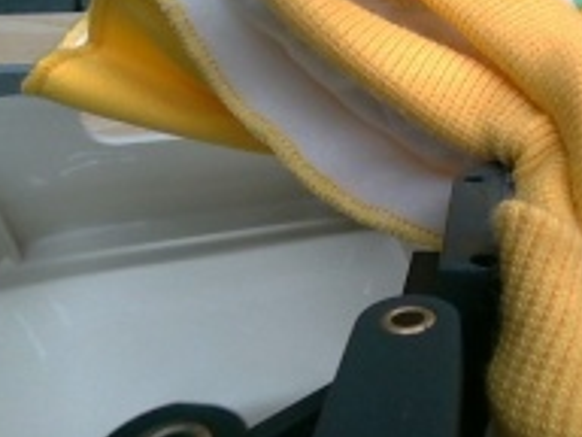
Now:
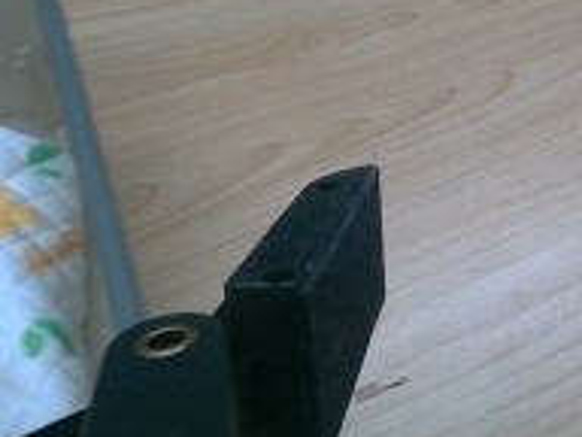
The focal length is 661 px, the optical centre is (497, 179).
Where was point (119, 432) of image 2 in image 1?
on the gripper
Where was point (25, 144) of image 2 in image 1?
hidden
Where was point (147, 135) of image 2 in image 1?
hidden
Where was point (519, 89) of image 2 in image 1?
out of view
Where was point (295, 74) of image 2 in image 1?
hidden
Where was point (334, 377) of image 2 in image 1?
on the gripper
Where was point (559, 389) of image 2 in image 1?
out of view
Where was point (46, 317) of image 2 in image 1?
hidden
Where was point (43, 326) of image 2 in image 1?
hidden
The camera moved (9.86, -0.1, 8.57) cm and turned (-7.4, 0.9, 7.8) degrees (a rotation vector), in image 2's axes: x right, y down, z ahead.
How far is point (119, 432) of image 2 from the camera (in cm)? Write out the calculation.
Match in image 1: it moves with the camera, so can't triangulate
Depth by eye ≈ 5.4 cm
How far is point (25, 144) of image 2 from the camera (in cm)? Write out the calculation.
Match in image 1: hidden, so can't triangulate
Depth by eye ≈ 21.0 cm
